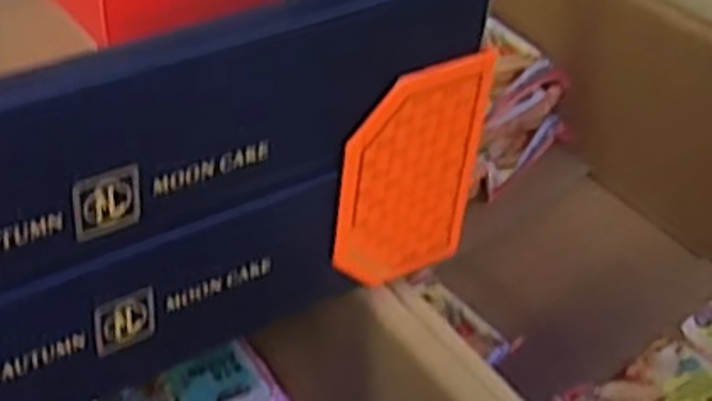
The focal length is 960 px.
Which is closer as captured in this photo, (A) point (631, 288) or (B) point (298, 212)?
(B) point (298, 212)

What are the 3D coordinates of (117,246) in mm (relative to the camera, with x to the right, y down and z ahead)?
(-93, 18, 366)

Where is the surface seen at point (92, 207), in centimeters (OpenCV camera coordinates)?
(-9.9, 0.3, 35.0)

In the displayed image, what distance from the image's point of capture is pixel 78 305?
0.375 meters

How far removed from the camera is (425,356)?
0.463m

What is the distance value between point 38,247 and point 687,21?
0.456 meters

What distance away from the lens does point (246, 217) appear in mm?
410

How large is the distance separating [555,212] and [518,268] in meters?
0.053

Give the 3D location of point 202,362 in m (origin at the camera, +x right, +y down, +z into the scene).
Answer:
(-0.101, 0.105, 0.620)

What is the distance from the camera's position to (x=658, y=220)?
0.750m

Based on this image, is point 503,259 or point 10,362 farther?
point 503,259

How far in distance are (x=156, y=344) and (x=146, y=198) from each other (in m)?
0.081

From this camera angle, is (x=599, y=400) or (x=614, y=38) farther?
(x=614, y=38)

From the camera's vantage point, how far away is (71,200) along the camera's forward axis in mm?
343

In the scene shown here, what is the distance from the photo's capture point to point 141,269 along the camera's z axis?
384 mm

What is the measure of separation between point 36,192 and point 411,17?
0.542 ft

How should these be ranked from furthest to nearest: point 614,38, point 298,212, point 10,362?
point 614,38 > point 298,212 > point 10,362

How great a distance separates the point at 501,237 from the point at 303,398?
0.779 feet

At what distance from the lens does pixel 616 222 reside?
747 millimetres

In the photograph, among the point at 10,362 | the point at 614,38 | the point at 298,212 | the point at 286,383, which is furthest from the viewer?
the point at 614,38

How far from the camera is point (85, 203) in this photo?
34.8cm

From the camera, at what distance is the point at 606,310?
72.7 centimetres

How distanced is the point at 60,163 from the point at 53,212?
0.063 feet
